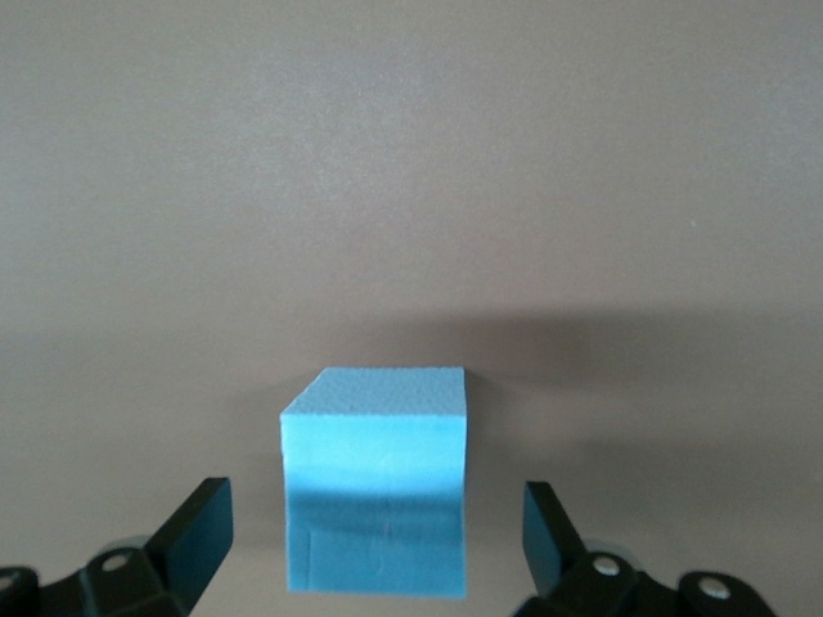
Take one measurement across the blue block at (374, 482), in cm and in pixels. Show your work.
Actual size ≈ 5.4 cm
Opposite edges: (286, 482), (463, 482)
Size in the image = 463 - 286 = 177 px
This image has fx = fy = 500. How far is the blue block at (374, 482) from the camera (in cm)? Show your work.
Distance = focal length * actual size / size in the image = 500 * 5.4 / 177 = 15.3 cm
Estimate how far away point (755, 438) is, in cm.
20.5
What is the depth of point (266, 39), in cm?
19.8
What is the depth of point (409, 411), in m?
0.151
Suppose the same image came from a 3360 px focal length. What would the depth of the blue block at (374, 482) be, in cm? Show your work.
Distance = focal length * actual size / size in the image = 3360 * 5.4 / 177 = 102.5 cm
